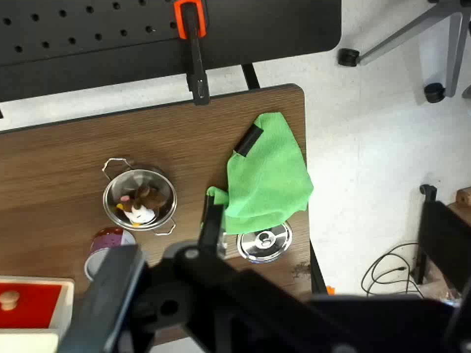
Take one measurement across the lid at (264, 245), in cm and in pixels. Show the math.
Real span ≈ 9.7 cm
Opposite edges: (238, 252), (292, 238)
Span in the image = √((292 - 238)² + (252 - 238)²) = 56 px
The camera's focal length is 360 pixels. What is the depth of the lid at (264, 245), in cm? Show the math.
Distance from the camera = focal length × real span / span in the image = 360 × 9.7 / 56 = 62.4 cm
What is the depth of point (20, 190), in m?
0.491
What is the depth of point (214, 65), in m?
0.450
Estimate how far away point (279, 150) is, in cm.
52.2
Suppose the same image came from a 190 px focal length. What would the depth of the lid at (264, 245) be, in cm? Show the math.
Distance from the camera = focal length × real span / span in the image = 190 × 9.7 / 56 = 32.9 cm
